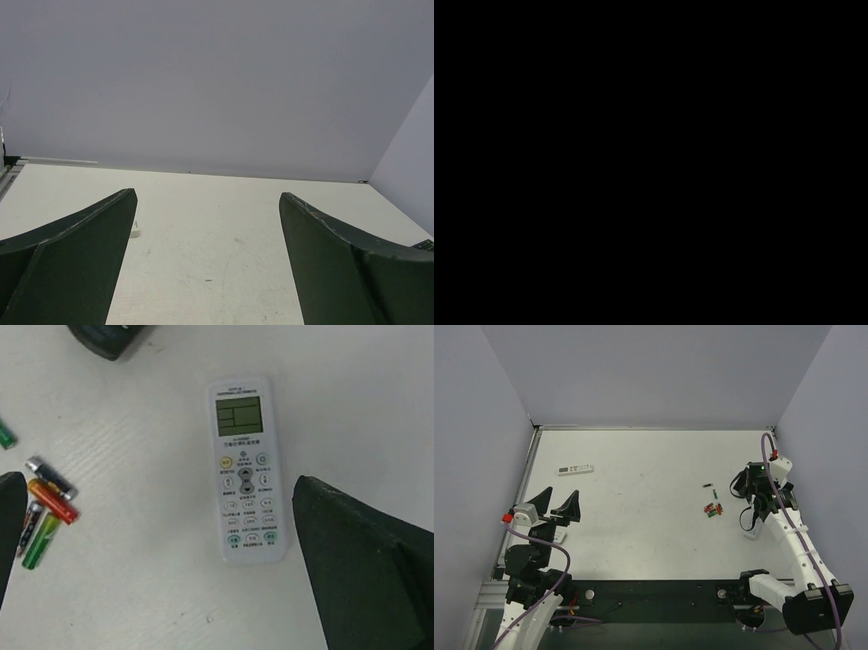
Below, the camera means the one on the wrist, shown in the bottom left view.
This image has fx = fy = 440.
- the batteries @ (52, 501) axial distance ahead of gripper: 3.3 inches
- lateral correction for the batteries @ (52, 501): left
